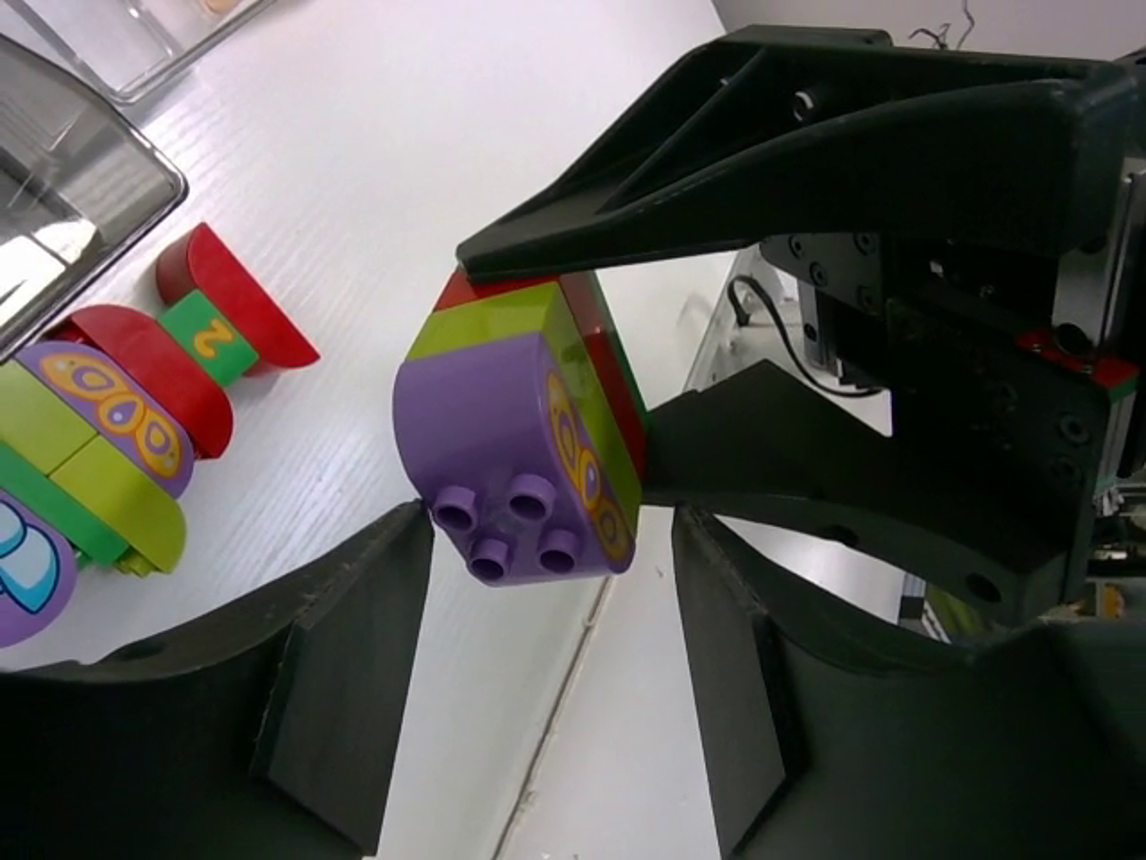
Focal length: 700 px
- The purple brick at pixel (478,429), length end to end? Reply in plain English.
- Around 0.051 m, longest side.
- Tell me if the purple brick at pixel (478,429) is wider than 0.018 m. True or false?
- true
